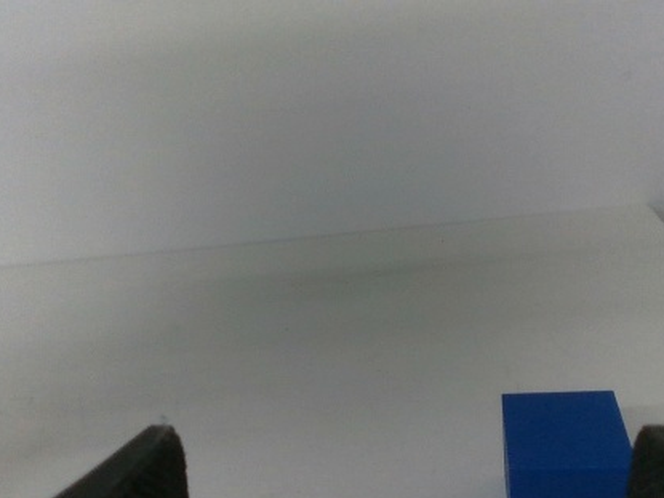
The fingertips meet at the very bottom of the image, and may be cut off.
Query: Estimate depth: the blue cube.
Result: 0.288 m.
Query: Side of the blue cube with respect to the end effector: left or right?
Result: Right.
